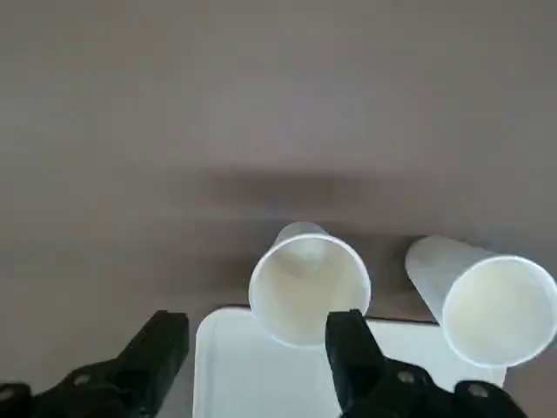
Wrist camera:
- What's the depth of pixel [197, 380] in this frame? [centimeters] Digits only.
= 33.9
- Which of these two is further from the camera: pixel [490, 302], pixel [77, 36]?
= pixel [77, 36]
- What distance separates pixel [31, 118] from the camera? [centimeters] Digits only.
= 30.4
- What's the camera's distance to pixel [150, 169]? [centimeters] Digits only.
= 31.0
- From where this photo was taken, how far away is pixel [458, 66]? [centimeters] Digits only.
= 29.4
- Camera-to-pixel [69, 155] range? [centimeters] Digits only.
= 30.9
